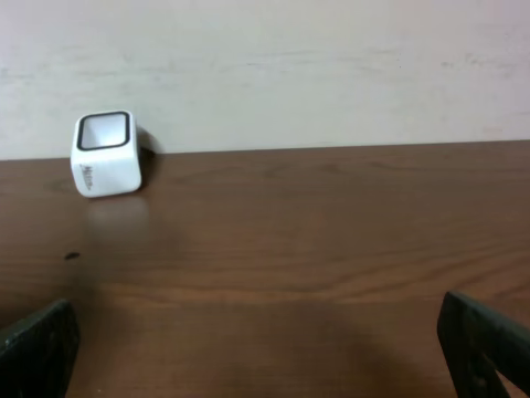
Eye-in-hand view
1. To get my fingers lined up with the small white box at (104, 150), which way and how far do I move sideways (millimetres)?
197 millimetres to the left
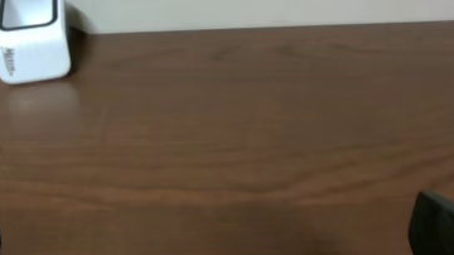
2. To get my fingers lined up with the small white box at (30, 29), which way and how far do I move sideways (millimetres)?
195 millimetres to the left
